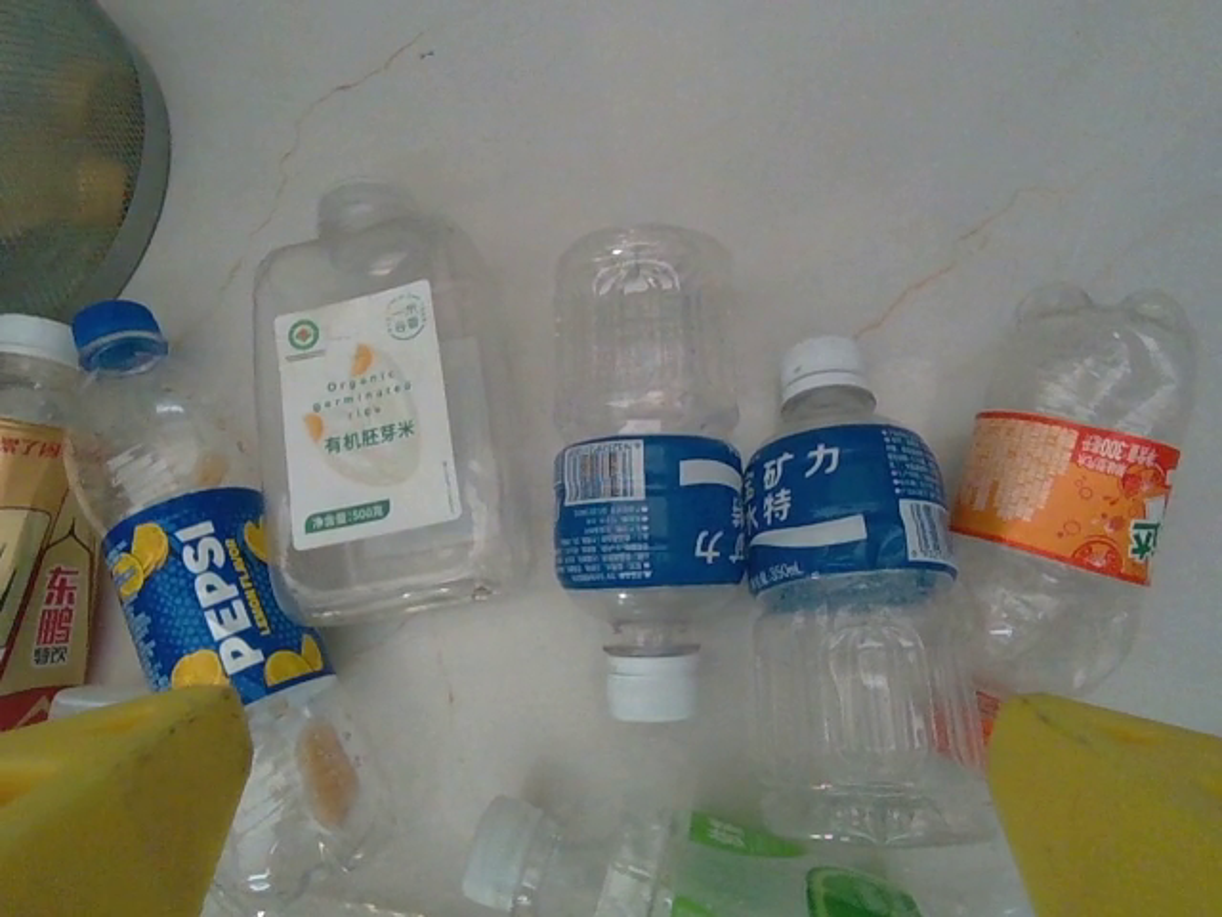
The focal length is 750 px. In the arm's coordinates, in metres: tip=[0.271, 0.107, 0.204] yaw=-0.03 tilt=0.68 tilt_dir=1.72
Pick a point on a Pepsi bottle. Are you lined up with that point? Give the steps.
Pepsi bottle: pixel (193, 595)
Where the gripper would land, going straight down: (680, 659)
Offset right in the image ≈ -0.161 m
Offset up in the image ≈ 0.018 m
Image right, in the arm's axes = (cos(yaw), sin(yaw)) = (cos(-0.03), sin(-0.03)) = (1.000, -0.030)
Image up, in the arm's axes = (-sin(yaw), cos(yaw)) = (0.030, 1.000)
Move = offset right × image right + offset up × image up = -0.161 × (1.000, -0.030) + 0.018 × (0.030, 1.000) = (-0.160, 0.023) m
Goal = tip + move = (0.271, 0.107) + (-0.160, 0.023) = (0.111, 0.130) m
Length of the move = √((-0.160)² + 0.023²) = 0.162 m
Lined up (within 0.02 m)? 0.162 ≥ 0.02, so no
